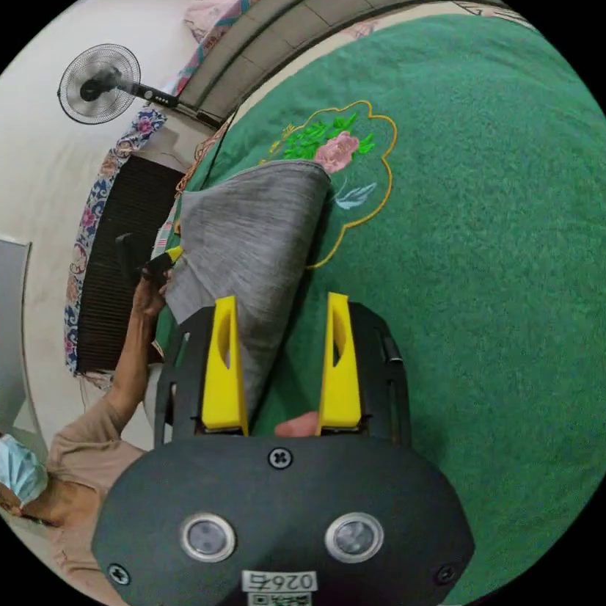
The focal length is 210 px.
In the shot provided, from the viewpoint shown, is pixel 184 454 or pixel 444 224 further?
pixel 444 224

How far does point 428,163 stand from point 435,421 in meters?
0.192

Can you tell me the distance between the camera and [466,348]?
0.104m

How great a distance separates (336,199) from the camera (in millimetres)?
196

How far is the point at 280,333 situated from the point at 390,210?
0.491 feet

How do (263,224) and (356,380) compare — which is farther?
(263,224)

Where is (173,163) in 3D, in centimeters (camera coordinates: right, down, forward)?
(-85.2, -93.3, 102.1)

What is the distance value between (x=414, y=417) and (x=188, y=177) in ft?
3.662

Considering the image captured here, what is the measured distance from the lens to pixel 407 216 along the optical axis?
142 millimetres

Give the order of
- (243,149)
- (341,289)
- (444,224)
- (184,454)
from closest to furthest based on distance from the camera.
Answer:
(184,454)
(444,224)
(341,289)
(243,149)

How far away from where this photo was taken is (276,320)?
0.189 m

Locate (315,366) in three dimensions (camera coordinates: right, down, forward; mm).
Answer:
(12, 59, 187)

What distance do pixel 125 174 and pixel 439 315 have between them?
151.6 centimetres

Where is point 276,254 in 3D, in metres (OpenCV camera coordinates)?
(-0.023, -0.043, 0.182)

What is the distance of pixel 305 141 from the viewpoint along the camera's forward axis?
0.246 meters

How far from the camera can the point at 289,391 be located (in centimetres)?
20.4

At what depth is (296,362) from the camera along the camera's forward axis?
0.205 meters

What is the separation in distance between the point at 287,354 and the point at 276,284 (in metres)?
0.079

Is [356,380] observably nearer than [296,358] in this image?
Yes

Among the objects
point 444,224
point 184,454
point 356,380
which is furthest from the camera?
point 444,224

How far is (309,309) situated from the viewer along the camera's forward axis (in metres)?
0.202

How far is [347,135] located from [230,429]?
11.24 inches

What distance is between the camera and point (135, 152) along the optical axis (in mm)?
788
